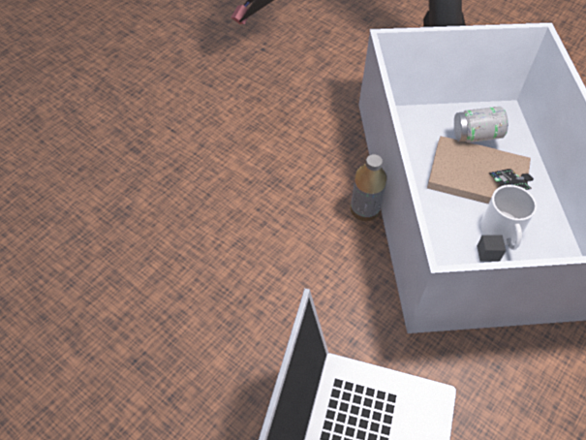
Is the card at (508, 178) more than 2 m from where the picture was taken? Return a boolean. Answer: false
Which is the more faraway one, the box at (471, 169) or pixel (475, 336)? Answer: Looks like the box at (471, 169).
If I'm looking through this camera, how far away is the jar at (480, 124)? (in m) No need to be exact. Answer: The depth is 1.4 m.
